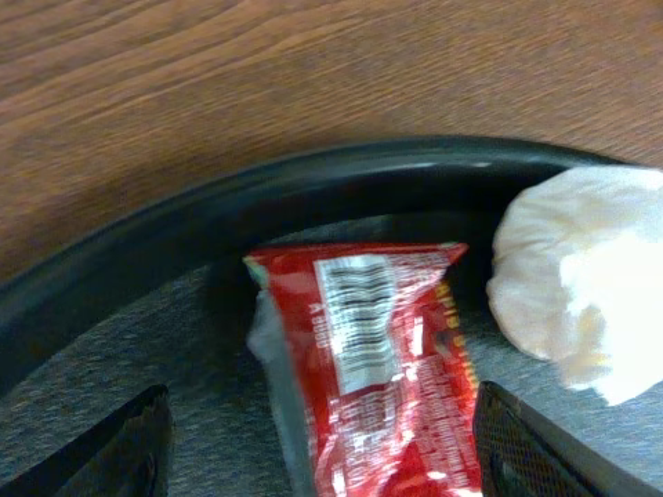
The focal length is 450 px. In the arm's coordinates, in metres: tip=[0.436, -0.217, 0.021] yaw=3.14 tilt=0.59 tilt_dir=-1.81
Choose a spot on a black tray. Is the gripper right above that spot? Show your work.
Black tray: pixel (147, 290)
Spot straight below the gripper: (319, 401)
Offset right in the image ≈ -0.042 m
Offset up in the image ≈ 0.025 m
Image right, in the arm's axes = (cos(yaw), sin(yaw)) = (cos(3.14), sin(3.14)) = (-1.000, 0.002)
Image up, in the arm's axes = (-sin(yaw), cos(yaw)) = (-0.002, -1.000)
Move = offset right × image right + offset up × image up = -0.042 × (-1.000, 0.002) + 0.025 × (-0.002, -1.000) = (0.042, -0.025) m
Target = tip + move = (0.436, -0.217) + (0.042, -0.025) = (0.478, -0.242) m
Distance to move = √(0.042² + (-0.025)²) = 0.049 m
Lined up (within 0.02 m)? 0.049 ≥ 0.02, so no
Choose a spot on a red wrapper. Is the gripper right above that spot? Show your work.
Red wrapper: pixel (358, 297)
Spot straight below the gripper: (319, 401)
Offset right in the image ≈ 0.009 m
Offset up in the image ≈ 0.024 m
Image right, in the arm's axes = (cos(yaw), sin(yaw)) = (cos(3.14), sin(3.14)) = (-1.000, 0.002)
Image up, in the arm's axes = (-sin(yaw), cos(yaw)) = (-0.002, -1.000)
Move = offset right × image right + offset up × image up = 0.009 × (-1.000, 0.002) + 0.024 × (-0.002, -1.000) = (-0.009, -0.024) m
Target = tip + move = (0.436, -0.217) + (-0.009, -0.024) = (0.427, -0.241) m
Distance to move = √((-0.009)² + (-0.024)²) = 0.026 m
Lined up (within 0.02 m)? 0.026 ≥ 0.02, so no
